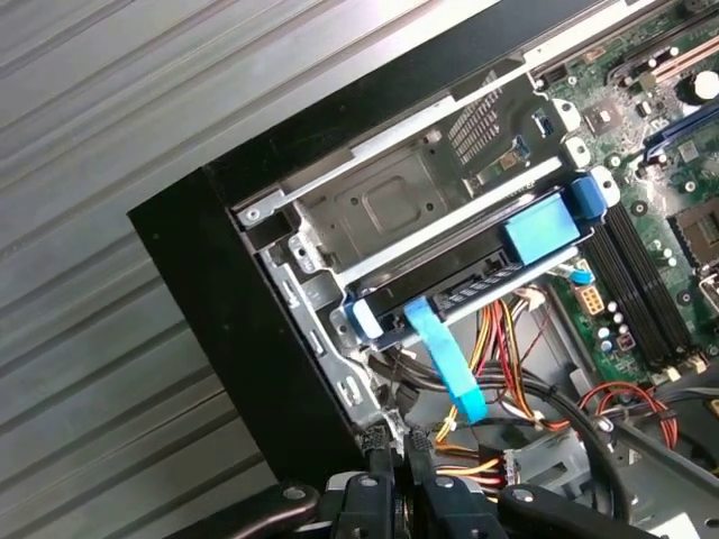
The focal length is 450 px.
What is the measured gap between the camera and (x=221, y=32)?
34.1 centimetres

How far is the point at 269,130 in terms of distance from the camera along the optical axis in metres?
0.169

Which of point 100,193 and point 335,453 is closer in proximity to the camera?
point 335,453

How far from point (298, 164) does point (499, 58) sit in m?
0.087

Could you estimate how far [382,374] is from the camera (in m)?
0.288

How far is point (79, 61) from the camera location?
0.341 metres

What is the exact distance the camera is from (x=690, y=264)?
330 mm

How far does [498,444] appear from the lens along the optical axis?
1.144ft

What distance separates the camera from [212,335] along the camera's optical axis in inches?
6.78

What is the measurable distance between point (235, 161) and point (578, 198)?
0.140 m

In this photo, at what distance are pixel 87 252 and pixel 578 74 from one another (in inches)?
15.72

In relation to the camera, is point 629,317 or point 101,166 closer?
point 629,317

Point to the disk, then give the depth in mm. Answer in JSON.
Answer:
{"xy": [471, 286], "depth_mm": 194}

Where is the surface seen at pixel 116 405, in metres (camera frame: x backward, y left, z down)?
(-0.353, 0.195, 0.105)

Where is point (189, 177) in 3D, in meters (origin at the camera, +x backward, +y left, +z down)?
(-0.170, 0.065, -0.037)

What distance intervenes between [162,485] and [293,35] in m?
0.372

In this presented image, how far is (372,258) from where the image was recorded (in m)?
0.191

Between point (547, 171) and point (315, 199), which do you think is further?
point (315, 199)
